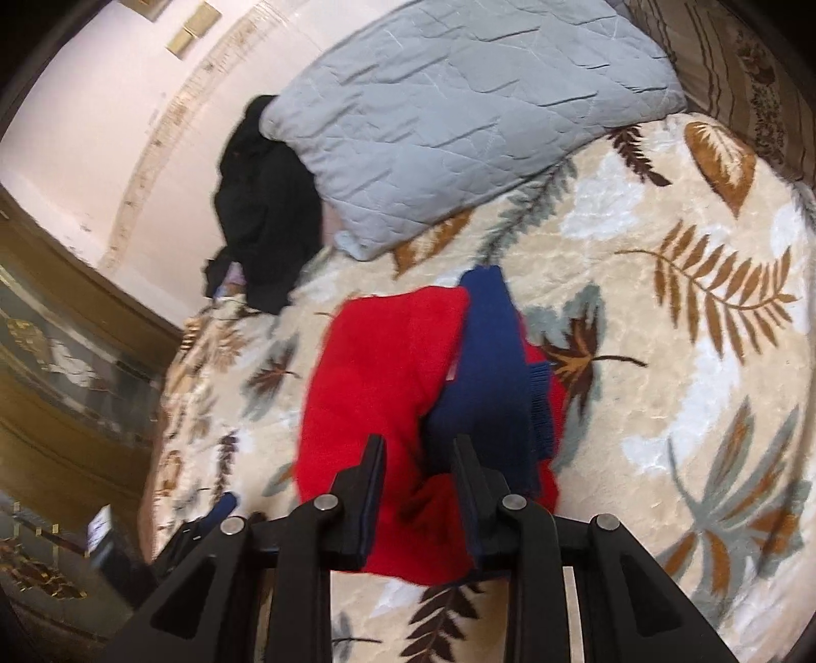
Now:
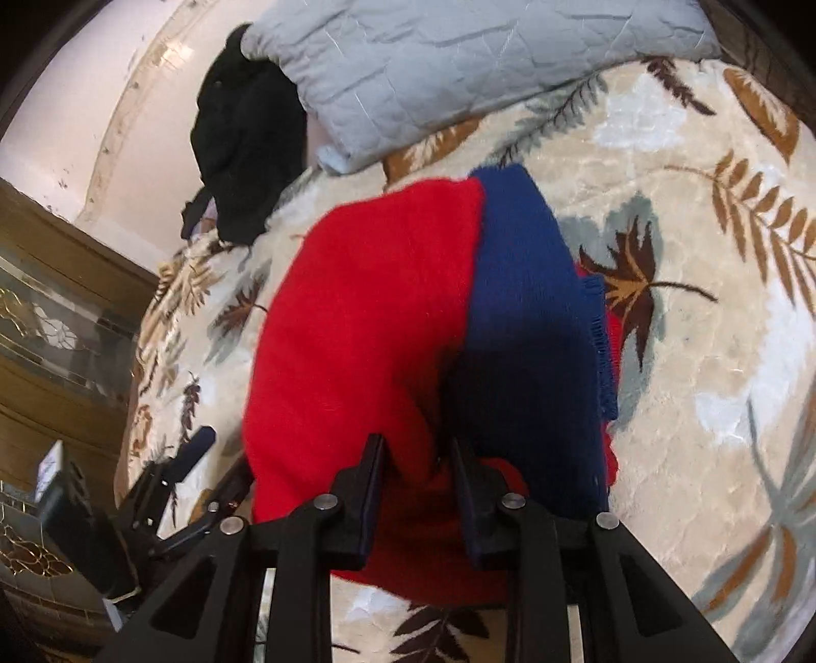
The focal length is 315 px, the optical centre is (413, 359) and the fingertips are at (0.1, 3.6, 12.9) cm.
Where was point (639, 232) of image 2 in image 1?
[588, 317]
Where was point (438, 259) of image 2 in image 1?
[430, 352]
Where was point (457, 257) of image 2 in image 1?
[443, 351]
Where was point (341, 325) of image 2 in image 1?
[360, 396]
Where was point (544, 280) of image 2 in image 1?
[502, 367]
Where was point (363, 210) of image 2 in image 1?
[377, 305]
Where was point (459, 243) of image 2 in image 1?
[446, 340]
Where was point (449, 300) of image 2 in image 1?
[435, 382]
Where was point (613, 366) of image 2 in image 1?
[555, 424]
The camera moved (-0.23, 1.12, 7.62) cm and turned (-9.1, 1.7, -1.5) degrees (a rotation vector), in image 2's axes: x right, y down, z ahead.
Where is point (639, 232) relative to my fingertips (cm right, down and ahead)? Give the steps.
In image 1: (588, 317)
Lens distortion: too large to triangulate
Depth by eye ≈ 14.1 cm
Right of the camera ≈ 13.5 cm
Down from the camera ≈ -7.6 cm
Offset = (right, down, depth) − fingertips = (13.5, -7.6, 14.1) − (0.1, 3.6, 12.9) = (13.4, -11.2, 1.2) cm
Between the fingers? no
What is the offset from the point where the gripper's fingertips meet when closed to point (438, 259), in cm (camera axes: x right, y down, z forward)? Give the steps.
In image 1: (430, 352)
Lens distortion: too large to triangulate
Depth by eye ≈ 14.4 cm
Right of the camera ≈ 1.2 cm
Down from the camera ≈ -4.8 cm
Offset = (right, down, depth) − fingertips = (1.2, -4.8, 14.4) − (0.1, 3.6, 12.9) = (1.1, -8.4, 1.5) cm
Between the fingers? no
